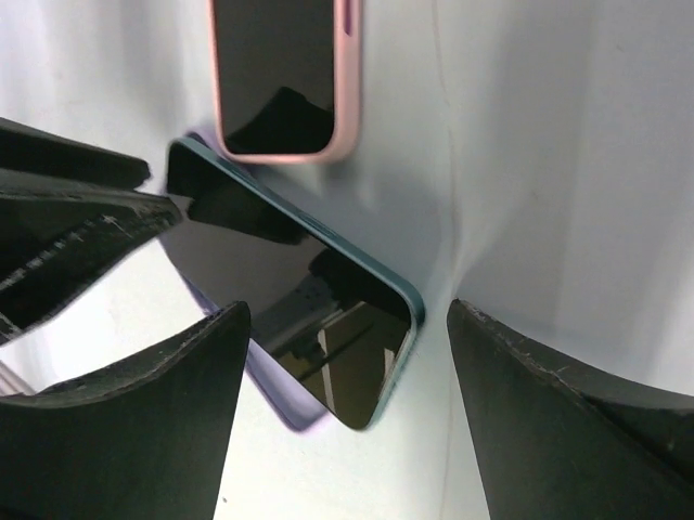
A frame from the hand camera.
Quick sanity check: is the pink-cased phone closer than 200 mm to the end effector tips? Answer yes or no.
=> Yes
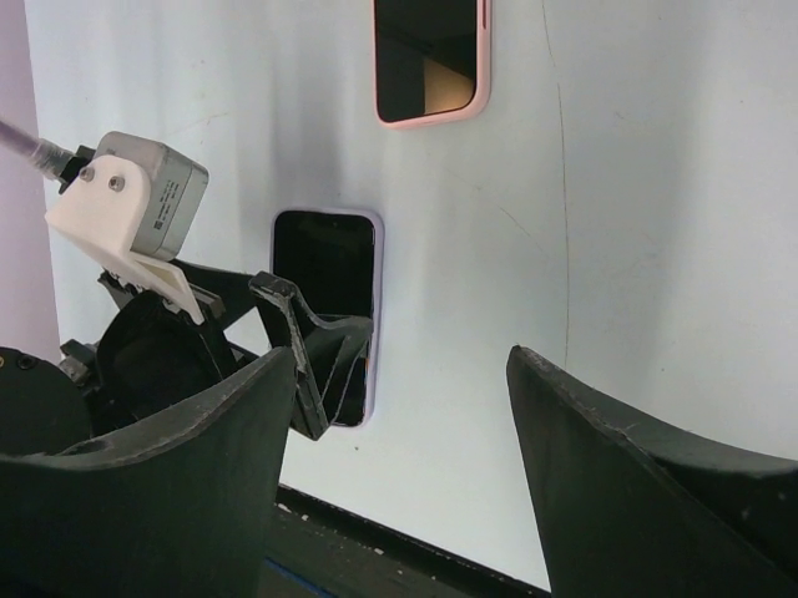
Quick sanity check: is the pink-cased phone at (471, 109) closer than 400 mm to the end effector tips? Answer yes or no.
=> Yes
